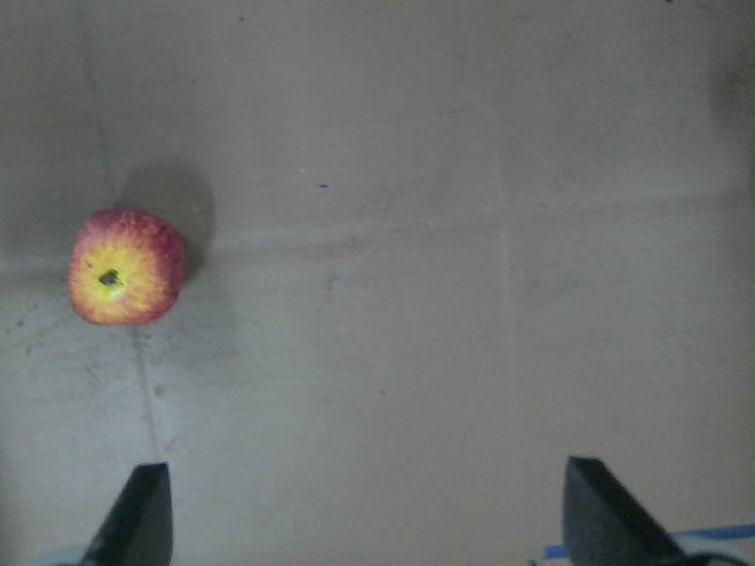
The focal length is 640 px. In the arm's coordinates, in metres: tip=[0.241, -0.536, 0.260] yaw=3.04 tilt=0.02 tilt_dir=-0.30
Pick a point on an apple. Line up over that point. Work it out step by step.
Apple: at (128, 256)
Spot straight below the gripper: (345, 298)
Error right in the image ≈ -0.119 m
Error up in the image ≈ 0.036 m
Image right, in the arm's axes = (cos(yaw), sin(yaw)) = (cos(3.04), sin(3.04)) = (-0.995, 0.101)
Image up, in the arm's axes = (-sin(yaw), cos(yaw)) = (-0.101, -0.995)
Move = error right * image right + error up * image up = -0.119 * (-0.995, 0.101) + 0.036 * (-0.101, -0.995) = (0.115, -0.048) m
New position = tip + move = (0.241, -0.536) + (0.115, -0.048) = (0.356, -0.584) m
Length of the move = sqrt(0.115^2 + (-0.048)^2) = 0.125 m
Lined up before the move (within 0.02 m)? 0.125 >= 0.02, so no
